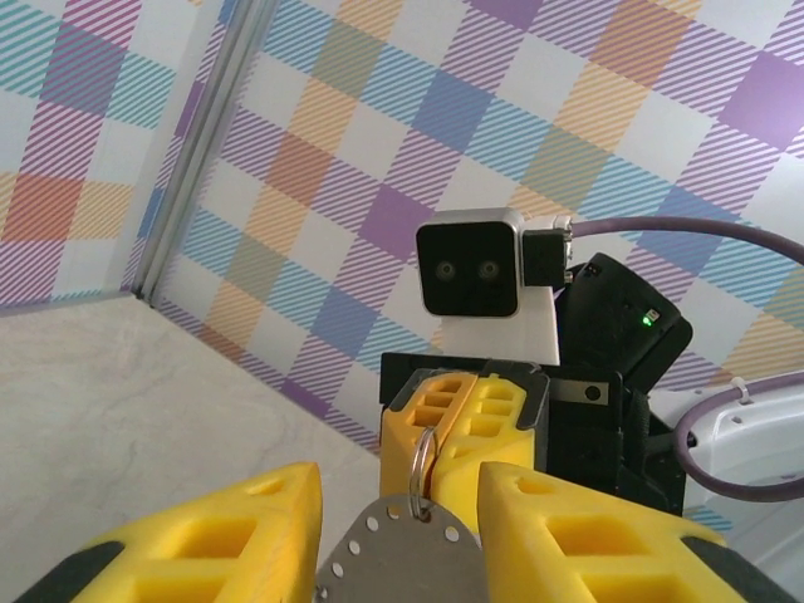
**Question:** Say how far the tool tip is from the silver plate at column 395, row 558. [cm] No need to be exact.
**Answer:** 5 centimeters

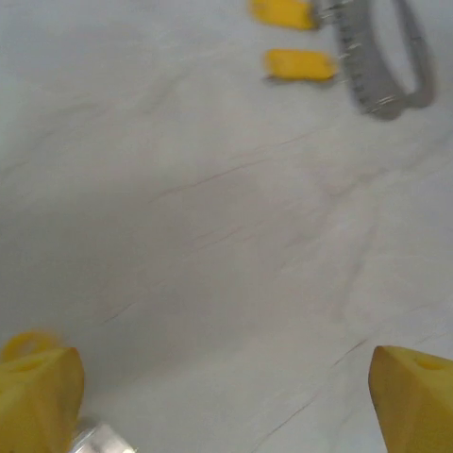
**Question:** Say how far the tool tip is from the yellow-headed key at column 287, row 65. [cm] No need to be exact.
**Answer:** 20 centimeters

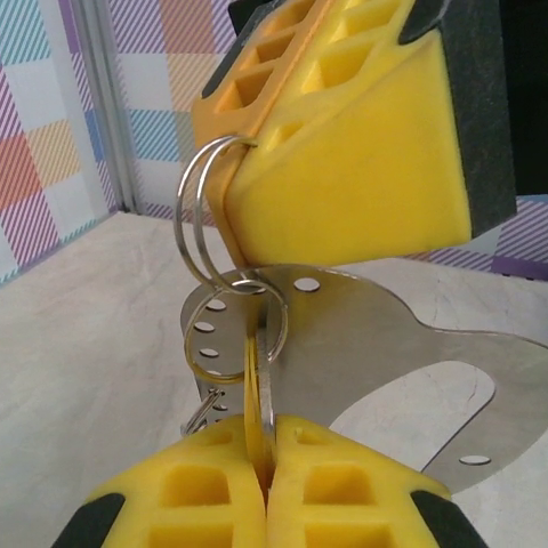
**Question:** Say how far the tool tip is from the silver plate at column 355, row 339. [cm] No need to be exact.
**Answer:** 3 centimeters

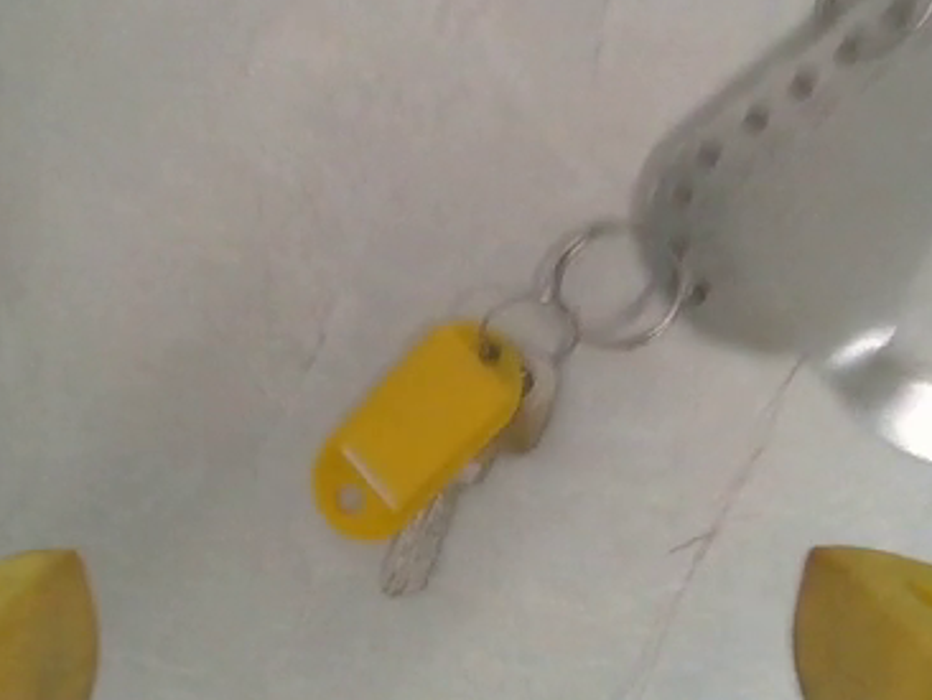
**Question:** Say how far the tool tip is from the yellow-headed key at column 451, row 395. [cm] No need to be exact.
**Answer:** 9 centimeters

